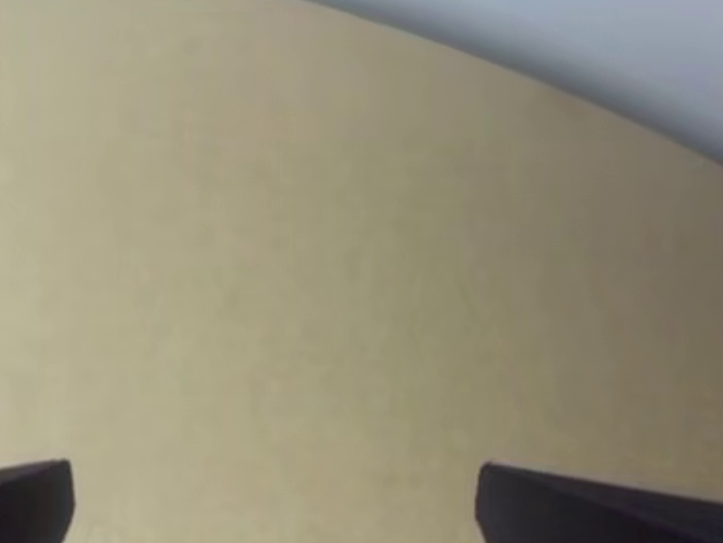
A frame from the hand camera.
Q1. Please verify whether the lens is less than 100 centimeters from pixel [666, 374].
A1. Yes

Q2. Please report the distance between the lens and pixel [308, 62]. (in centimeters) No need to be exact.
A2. Estimated at 43 centimeters.

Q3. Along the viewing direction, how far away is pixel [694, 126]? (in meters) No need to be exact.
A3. The depth is 0.73 meters.

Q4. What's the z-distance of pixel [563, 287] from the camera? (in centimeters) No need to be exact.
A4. That's 44 centimeters.

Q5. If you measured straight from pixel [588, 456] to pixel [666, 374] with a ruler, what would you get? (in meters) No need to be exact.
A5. Just about 0.11 meters.

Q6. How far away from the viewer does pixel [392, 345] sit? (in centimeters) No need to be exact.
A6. It's roughly 37 centimeters from the lens.

